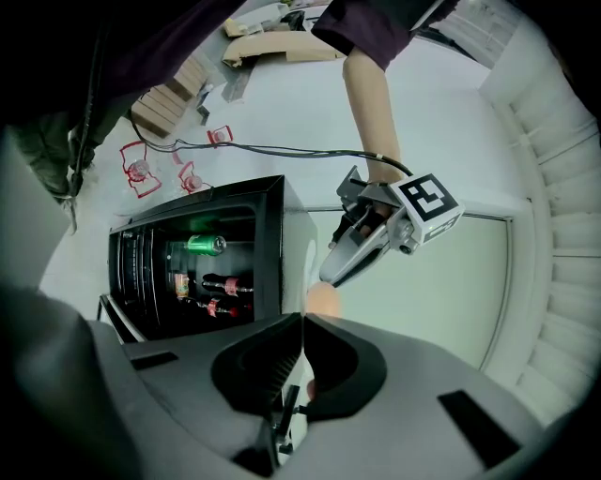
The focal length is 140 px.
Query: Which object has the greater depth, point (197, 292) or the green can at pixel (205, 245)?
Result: Probably point (197, 292).
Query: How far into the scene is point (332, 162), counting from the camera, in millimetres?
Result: Depth: 616 millimetres.
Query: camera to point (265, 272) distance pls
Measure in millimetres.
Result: It's roughly 147 millimetres from the lens.
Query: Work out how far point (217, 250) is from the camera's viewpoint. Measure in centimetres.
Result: The camera is 36.1 centimetres from point (217, 250).
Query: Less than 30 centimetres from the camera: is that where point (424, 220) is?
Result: yep
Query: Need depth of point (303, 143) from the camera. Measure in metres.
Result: Around 0.649 metres.
